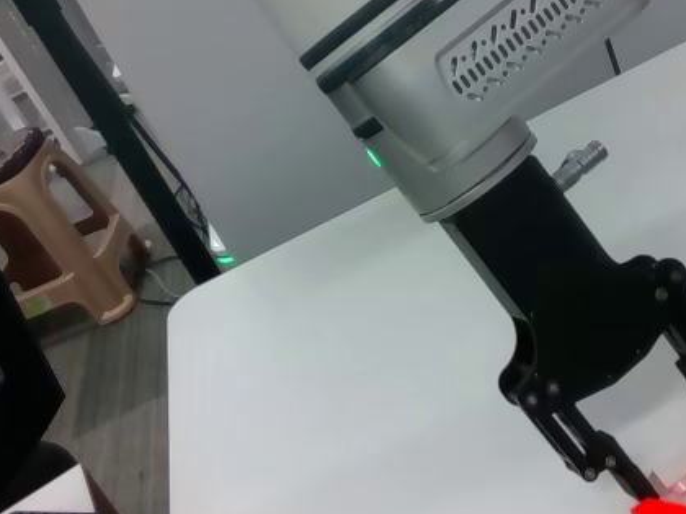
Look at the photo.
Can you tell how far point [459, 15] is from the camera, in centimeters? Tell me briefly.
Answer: Point [459, 15] lies at roughly 33.4 centimeters from the camera.
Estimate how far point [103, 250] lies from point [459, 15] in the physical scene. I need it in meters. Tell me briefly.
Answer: A string stretched from point [459, 15] to point [103, 250] would measure 2.285 meters.
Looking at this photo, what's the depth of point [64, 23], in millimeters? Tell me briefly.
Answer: Seen from the camera, point [64, 23] lies at a depth of 1180 millimeters.
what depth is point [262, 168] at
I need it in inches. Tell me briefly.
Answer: Seen from the camera, point [262, 168] lies at a depth of 34.7 inches.
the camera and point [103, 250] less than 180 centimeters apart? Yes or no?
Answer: no
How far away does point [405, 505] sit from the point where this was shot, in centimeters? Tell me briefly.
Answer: Point [405, 505] is at a depth of 48.7 centimeters.
